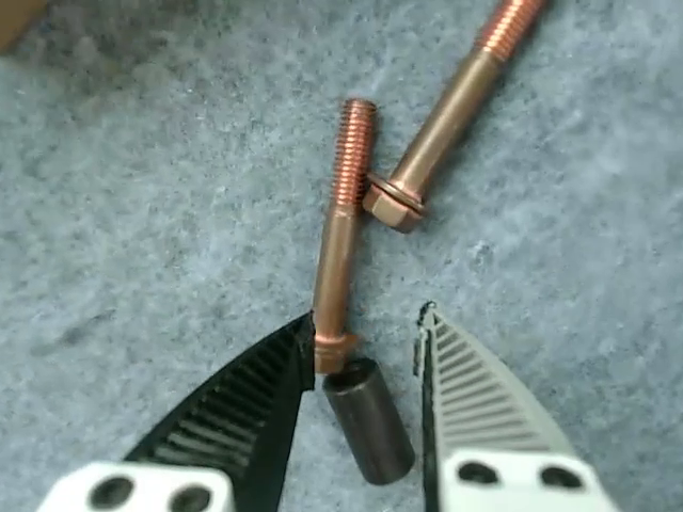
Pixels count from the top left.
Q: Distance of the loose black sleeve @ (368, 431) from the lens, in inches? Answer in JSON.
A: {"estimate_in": 5}
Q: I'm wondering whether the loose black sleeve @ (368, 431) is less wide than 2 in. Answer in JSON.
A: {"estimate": true}
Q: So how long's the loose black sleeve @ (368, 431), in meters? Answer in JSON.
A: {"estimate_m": 0.04}
